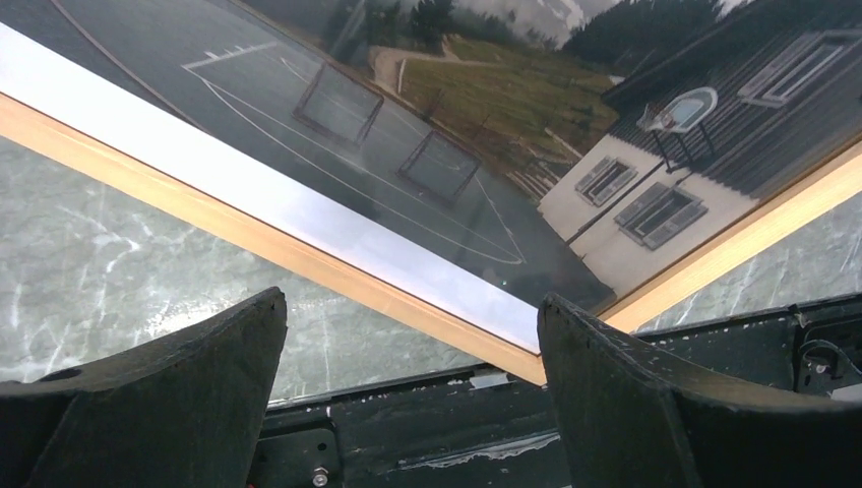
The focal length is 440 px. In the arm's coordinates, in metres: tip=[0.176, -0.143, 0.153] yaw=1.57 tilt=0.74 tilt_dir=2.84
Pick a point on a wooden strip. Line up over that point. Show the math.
Wooden strip: pixel (27, 126)
Going straight down, the gripper lands at: (368, 238)
Error right in the image: about -0.172 m
Error up in the image: about 0.062 m
Image right, in the arm's axes = (cos(yaw), sin(yaw)) = (cos(1.57), sin(1.57)) = (0.001, 1.000)
Image up, in the arm's axes = (-sin(yaw), cos(yaw)) = (-1.000, 0.001)
Move = error right * image right + error up * image up = -0.172 * (0.001, 1.000) + 0.062 * (-1.000, 0.001) = (-0.062, -0.172) m
New position = tip + move = (0.176, -0.143) + (-0.062, -0.172) = (0.114, -0.315) m
Length of the move = sqrt((-0.062)^2 + (-0.172)^2) = 0.183 m
Lined up already (within 0.02 m)? 0.183 >= 0.02, so no
